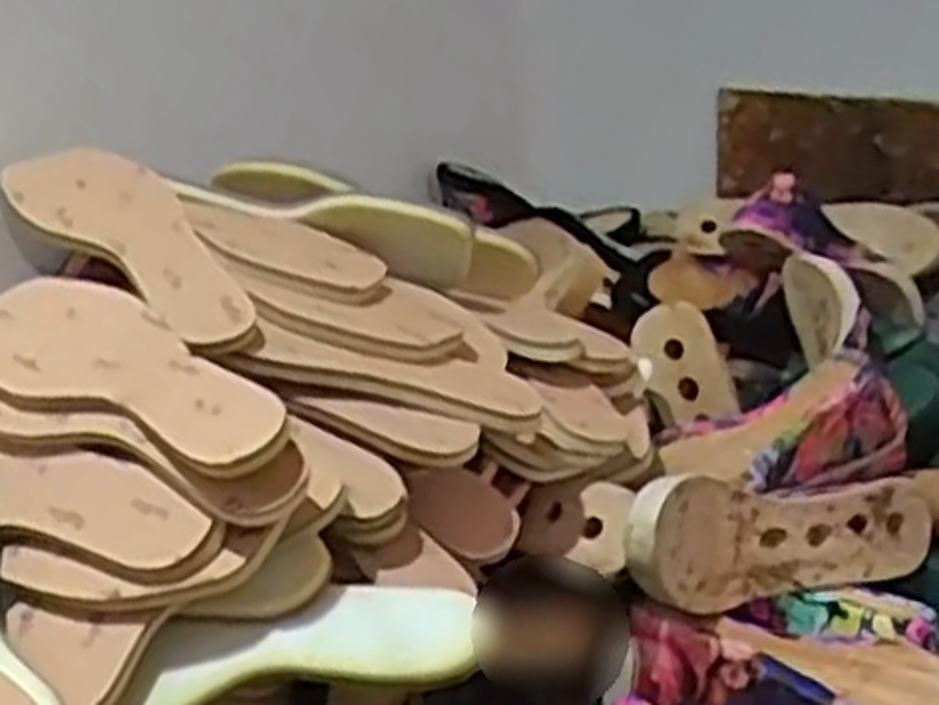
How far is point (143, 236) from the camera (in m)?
0.787
